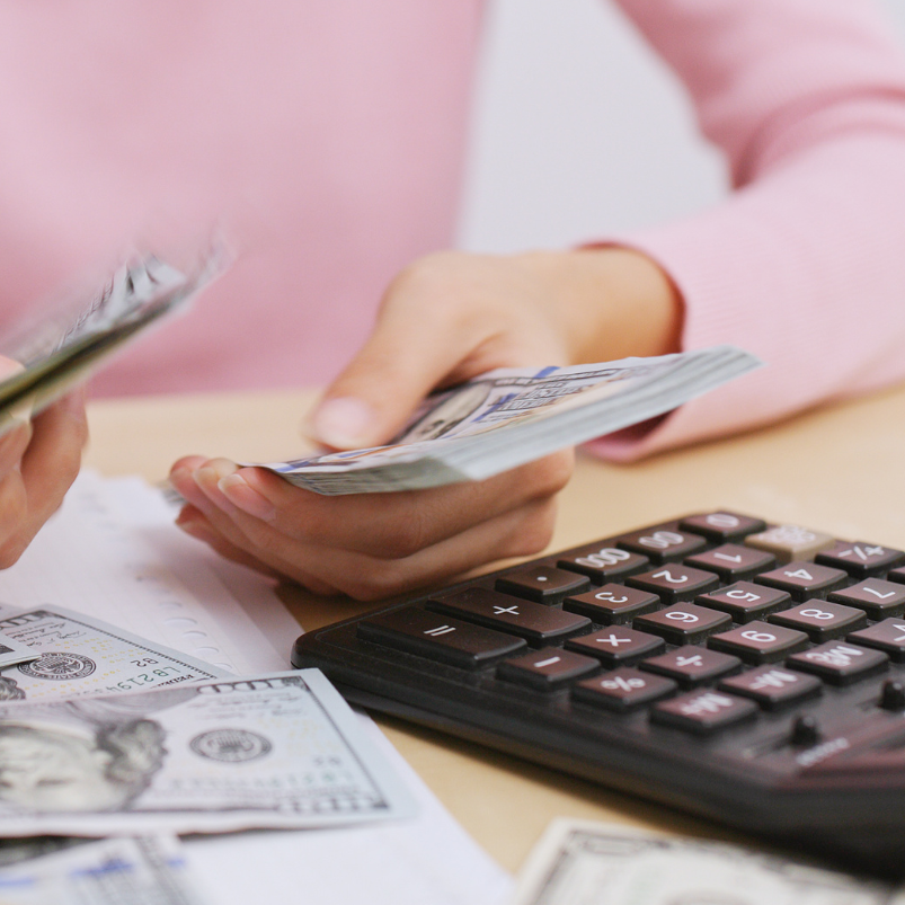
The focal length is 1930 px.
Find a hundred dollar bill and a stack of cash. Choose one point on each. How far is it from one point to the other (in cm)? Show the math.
Hundred dollar bill: at (3, 777), depth ≈ 35.4 cm
Stack of cash: at (515, 418), depth ≈ 41.1 cm
Offset in the image plane ≈ 12.2 cm
Depth offset = 41.1 - 35.4 = 5.7 cm
Straight-line distance = sqrt(offset in the image plane^2 + depth offset^2) = sqrt(12.2^2 + 5.7^2) = 13.5 cm
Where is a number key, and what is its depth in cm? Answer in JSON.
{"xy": [759, 641], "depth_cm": 38.7}
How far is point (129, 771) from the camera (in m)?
0.358
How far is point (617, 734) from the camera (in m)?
0.357
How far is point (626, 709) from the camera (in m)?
0.364
